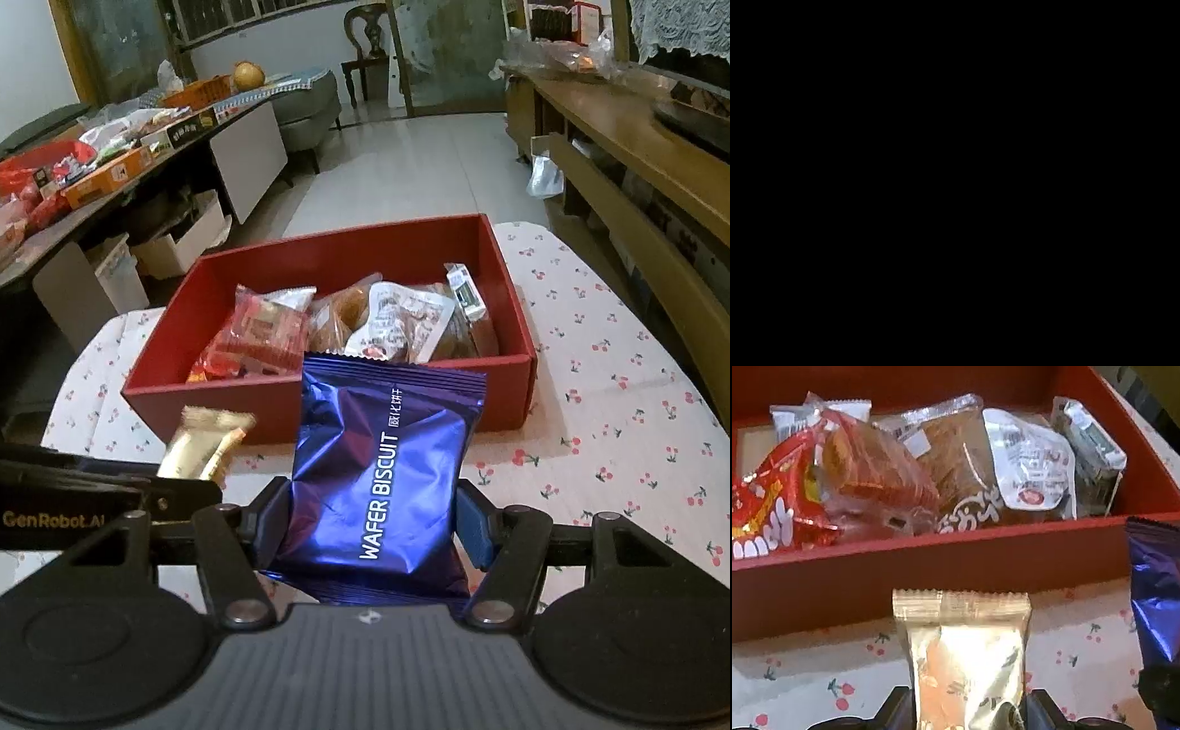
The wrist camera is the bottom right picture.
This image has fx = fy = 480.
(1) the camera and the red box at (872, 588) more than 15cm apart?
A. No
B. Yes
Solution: B.
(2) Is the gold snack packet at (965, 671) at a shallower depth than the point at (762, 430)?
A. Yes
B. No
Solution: A.
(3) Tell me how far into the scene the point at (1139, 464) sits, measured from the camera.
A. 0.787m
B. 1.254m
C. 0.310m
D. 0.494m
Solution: C.
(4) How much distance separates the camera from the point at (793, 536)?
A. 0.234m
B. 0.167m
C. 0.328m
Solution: A.
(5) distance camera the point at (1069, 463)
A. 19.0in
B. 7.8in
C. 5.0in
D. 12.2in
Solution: D.
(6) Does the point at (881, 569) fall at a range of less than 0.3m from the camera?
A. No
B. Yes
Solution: B.
